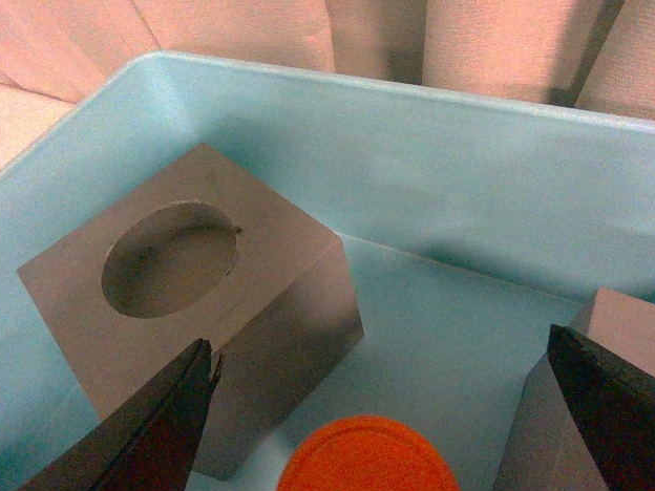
Q1. depth from camera for the surface at (43, 107)
A1. Estimated at 0.399 meters.

Q2. quick check: the surface at (564, 209) or the surface at (36, 425) closer to cam?
A2. That's the surface at (564, 209).

Q3. What's the z-distance of the surface at (230, 14) from the camera?
A3. The surface at (230, 14) sits about 0.206 meters away.

Q4. Which one is farther, camera-wise: the surface at (479, 277) or the surface at (355, 474)?
A4. The more distant is the surface at (479, 277).

Q5. Estimate the camera's range to the surface at (342, 167).
A5. It's 0.211 meters away.

